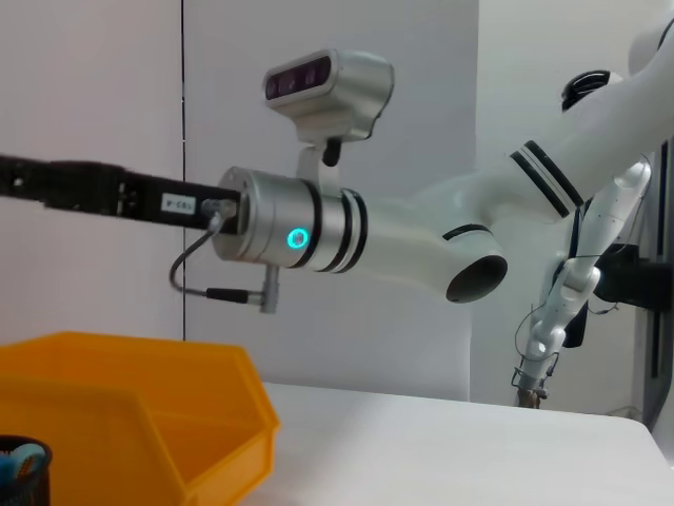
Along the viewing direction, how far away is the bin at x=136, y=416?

Its depth is about 0.397 metres.

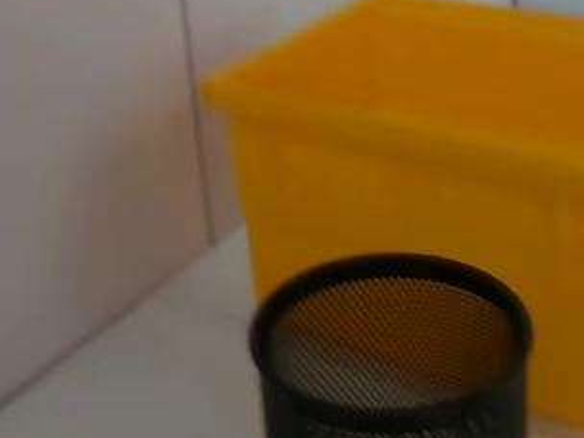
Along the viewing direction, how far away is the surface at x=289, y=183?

Its depth is about 0.483 metres.

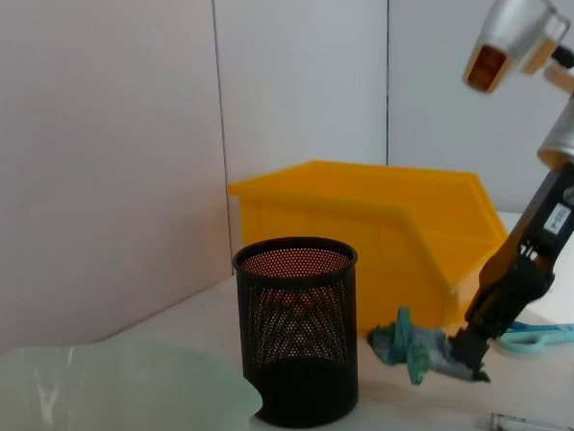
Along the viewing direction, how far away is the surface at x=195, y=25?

Its depth is about 0.561 metres.

